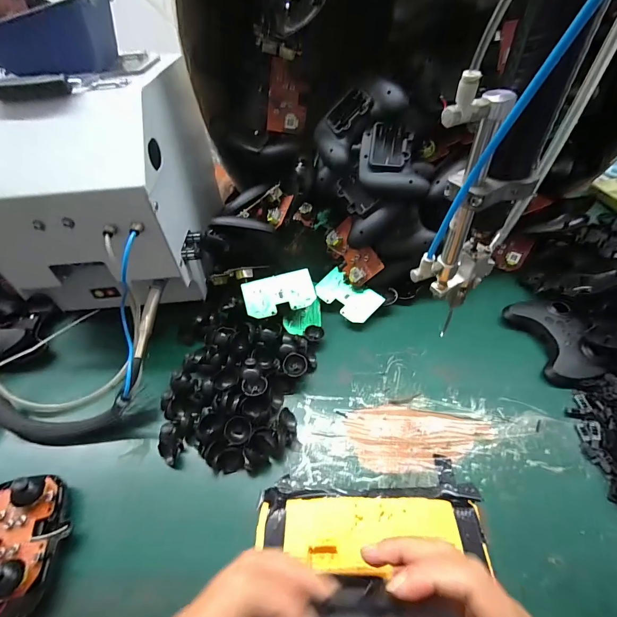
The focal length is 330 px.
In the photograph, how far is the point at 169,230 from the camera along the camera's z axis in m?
0.391

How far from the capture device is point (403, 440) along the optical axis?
1.165 feet

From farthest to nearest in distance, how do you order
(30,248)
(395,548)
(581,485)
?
(30,248) → (581,485) → (395,548)

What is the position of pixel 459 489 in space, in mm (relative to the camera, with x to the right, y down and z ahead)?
(144, 174, 319)

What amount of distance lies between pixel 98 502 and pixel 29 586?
7.1 centimetres

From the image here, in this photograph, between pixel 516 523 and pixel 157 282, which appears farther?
pixel 157 282

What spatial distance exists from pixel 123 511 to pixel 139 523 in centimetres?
2.1

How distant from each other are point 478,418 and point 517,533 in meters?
0.107

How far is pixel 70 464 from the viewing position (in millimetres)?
349

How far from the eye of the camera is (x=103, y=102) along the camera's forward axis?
52.8cm

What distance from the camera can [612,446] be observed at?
33.0cm

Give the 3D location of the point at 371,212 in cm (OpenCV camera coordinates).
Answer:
(8.2, -12.6, 43.5)

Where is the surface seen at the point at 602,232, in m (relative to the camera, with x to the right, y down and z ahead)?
(0.466, -0.120, 0.526)

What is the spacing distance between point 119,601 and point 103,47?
57.6 cm

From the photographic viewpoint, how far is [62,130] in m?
0.488

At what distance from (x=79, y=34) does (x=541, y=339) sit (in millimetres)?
640

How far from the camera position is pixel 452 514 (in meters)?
0.290

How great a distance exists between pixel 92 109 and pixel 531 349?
0.724 metres

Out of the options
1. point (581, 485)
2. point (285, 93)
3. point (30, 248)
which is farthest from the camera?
point (285, 93)

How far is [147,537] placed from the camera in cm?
31.4

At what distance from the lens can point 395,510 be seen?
295 millimetres

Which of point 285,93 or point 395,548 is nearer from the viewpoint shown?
point 395,548
